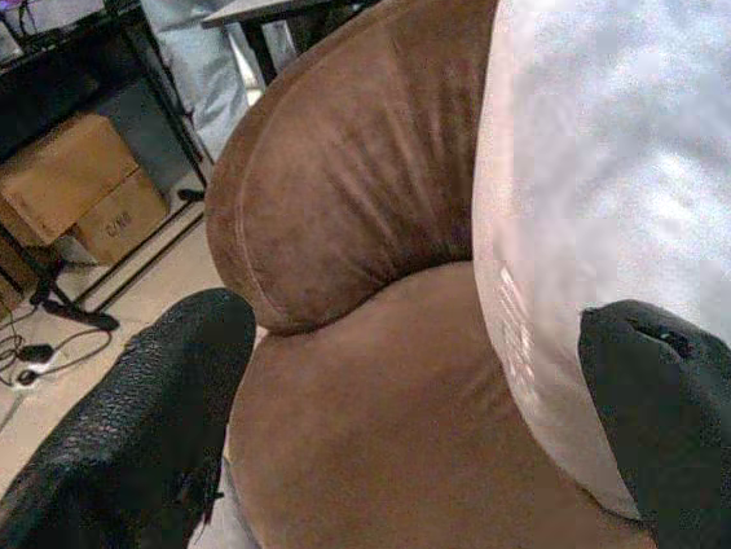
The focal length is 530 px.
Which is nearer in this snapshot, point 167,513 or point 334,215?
point 167,513

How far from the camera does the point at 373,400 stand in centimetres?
59.9

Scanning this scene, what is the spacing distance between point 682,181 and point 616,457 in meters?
0.09

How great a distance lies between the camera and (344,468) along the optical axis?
21.55 inches

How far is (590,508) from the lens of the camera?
44.6 cm

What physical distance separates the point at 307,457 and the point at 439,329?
22.5cm

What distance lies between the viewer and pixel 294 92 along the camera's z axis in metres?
0.70

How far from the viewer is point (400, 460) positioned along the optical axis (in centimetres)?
53.0

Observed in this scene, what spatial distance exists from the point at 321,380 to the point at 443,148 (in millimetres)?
345

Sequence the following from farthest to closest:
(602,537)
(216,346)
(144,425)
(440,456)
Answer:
(440,456), (602,537), (216,346), (144,425)

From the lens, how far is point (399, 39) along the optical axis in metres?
0.70

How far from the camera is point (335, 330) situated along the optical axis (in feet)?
2.42

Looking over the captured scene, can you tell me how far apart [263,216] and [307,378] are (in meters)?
0.21

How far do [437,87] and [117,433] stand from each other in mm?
690

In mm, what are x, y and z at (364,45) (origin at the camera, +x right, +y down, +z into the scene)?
(-2, -306, 706)

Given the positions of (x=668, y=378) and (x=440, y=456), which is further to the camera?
(x=440, y=456)

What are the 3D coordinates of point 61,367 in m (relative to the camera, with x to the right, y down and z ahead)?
(-0.880, 0.269, 1.526)

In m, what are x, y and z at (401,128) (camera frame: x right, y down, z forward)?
(0.049, -0.195, 0.709)

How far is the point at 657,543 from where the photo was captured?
0.08 m

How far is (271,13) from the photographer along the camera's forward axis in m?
0.93

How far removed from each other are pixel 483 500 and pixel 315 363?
29.3 centimetres

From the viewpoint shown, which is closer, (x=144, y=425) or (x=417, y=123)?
(x=144, y=425)

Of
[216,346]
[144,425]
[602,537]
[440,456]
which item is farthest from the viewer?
[440,456]
